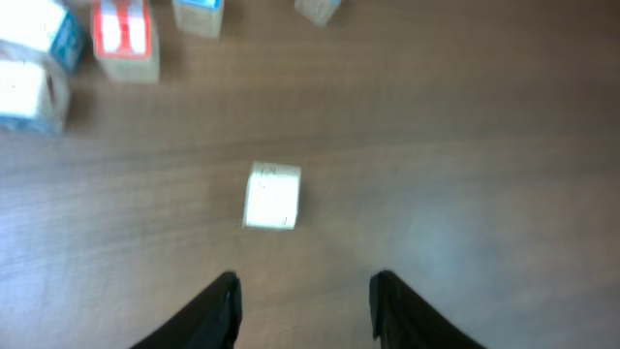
Prompt: Determine the lateral and vertical displacement of the end effector required to align it with the red-lettered cube at <123, 39> in the end effector's frame.
A. 0.112 m right, 0.063 m up
B. 0.112 m left, 0.063 m up
C. 0.112 m left, 0.063 m down
D. 0.112 m right, 0.063 m down
Response: B.

Prompt: Along the gripper's forward direction, how far do the fingertips have left to the red-lettered cube at <123, 39>?
A. 0.083 m
B. 0.132 m
Response: B.

Prompt: How far is it, along the gripper's heading, from the fingertips to the plain pale cube at <273, 195>?
A. 0.096 m
B. 0.024 m
C. 0.191 m
D. 0.048 m
Response: A.

